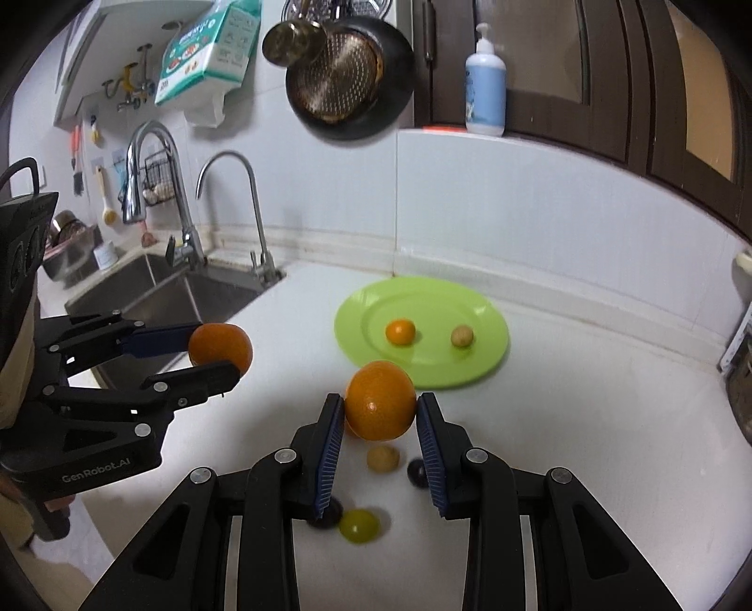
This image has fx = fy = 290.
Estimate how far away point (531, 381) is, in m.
0.294
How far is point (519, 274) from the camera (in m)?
0.405
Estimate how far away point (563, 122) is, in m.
0.294
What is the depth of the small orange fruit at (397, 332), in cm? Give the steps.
True size ≈ 3.6 cm
Edge pixels: (385, 332), (416, 332)
Size in pixels = 416 − 385 = 31 px
Depth = focal length × true size ÷ size in pixels = 290 × 3.6 ÷ 31 = 33.7 cm
